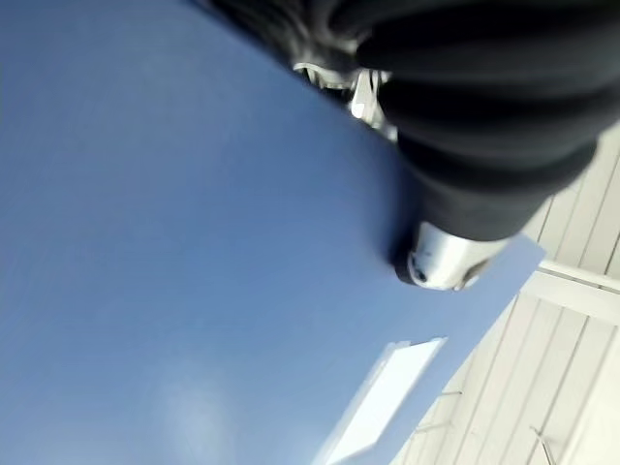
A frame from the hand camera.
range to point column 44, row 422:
6 cm
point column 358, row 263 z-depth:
8 cm
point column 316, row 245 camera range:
7 cm
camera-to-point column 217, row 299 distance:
6 cm
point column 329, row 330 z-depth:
8 cm
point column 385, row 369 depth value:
11 cm
